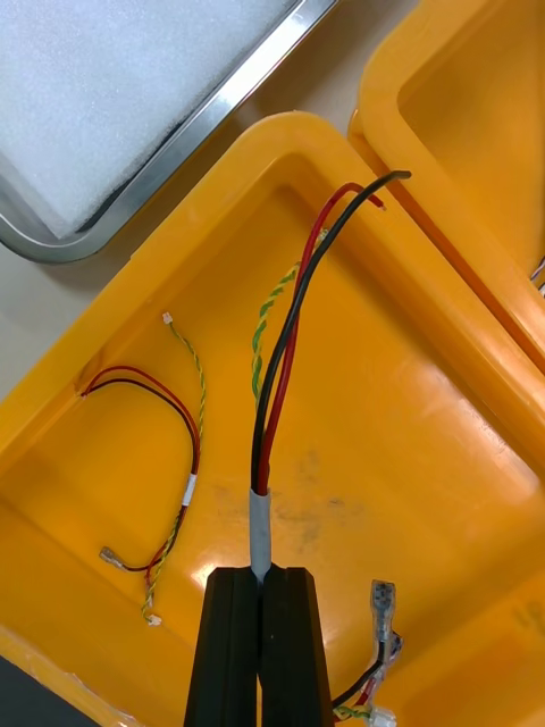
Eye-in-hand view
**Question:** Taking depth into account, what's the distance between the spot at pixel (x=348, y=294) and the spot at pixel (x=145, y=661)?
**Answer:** 0.265 meters

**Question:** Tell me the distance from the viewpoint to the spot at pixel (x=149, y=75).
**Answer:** 0.219 meters

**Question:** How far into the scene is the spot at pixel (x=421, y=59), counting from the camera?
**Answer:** 0.163 meters

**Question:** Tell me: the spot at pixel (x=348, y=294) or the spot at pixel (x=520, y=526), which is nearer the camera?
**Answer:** The spot at pixel (x=348, y=294)

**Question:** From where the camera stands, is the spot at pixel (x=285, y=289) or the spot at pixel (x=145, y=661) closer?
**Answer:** The spot at pixel (x=285, y=289)

